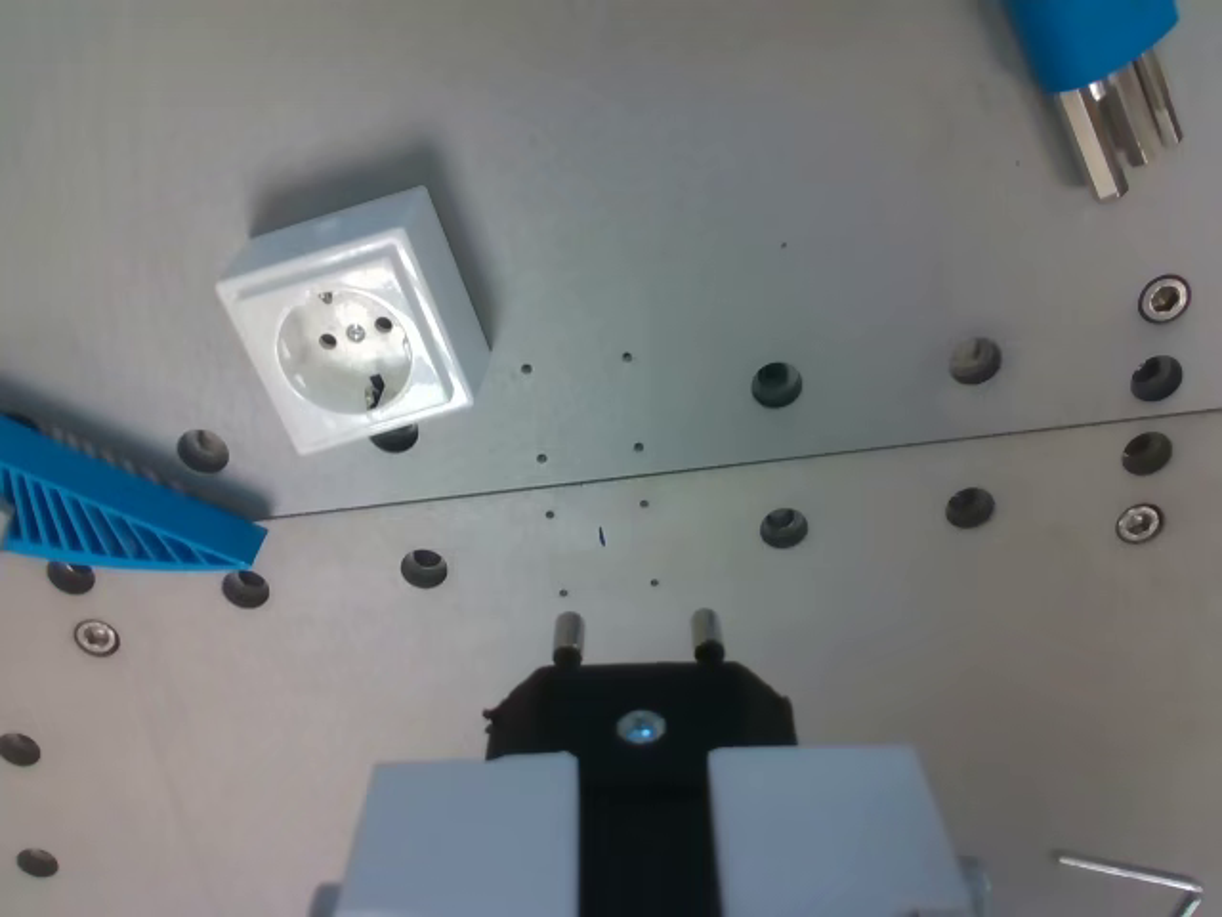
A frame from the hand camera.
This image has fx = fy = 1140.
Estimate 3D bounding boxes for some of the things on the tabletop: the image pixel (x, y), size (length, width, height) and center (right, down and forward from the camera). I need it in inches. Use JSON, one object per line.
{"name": "white power socket", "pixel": [359, 321], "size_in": [2.5, 2.5, 2.1], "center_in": [-3.1, -1.9, 14.8]}

